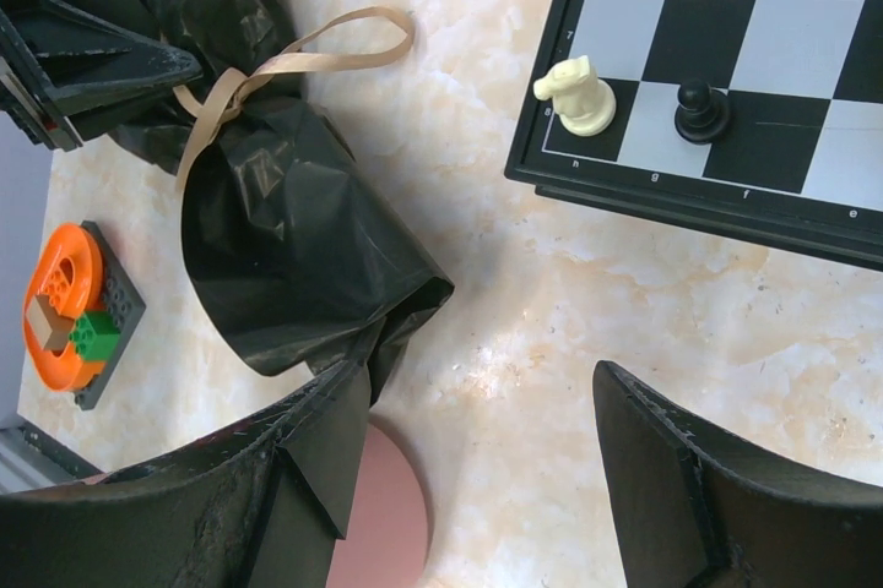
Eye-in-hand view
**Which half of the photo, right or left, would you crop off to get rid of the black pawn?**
Right.

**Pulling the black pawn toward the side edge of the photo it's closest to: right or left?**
Right.

